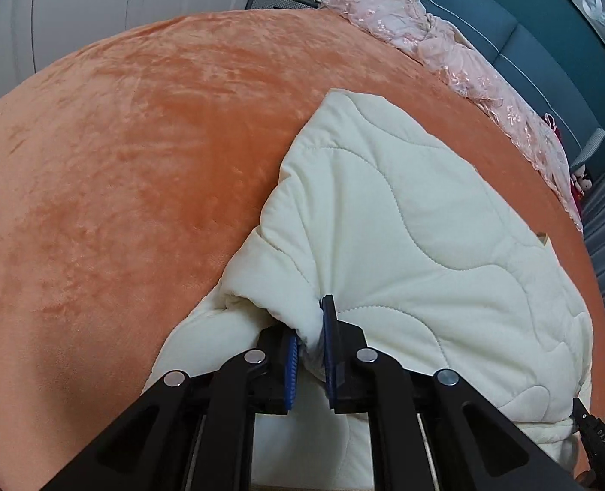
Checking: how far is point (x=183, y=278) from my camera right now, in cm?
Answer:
12.3 centimeters, roughly.
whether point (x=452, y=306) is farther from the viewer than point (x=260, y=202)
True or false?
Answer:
False
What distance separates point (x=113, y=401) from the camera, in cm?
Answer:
Around 7.9 centimeters.
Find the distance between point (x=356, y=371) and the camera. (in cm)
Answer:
Point (x=356, y=371) sits about 7.2 centimeters away.
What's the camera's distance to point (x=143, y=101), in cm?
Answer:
Somewhere near 16.9 centimeters.
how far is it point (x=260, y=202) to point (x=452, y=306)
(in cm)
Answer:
roughly 13.2 centimeters
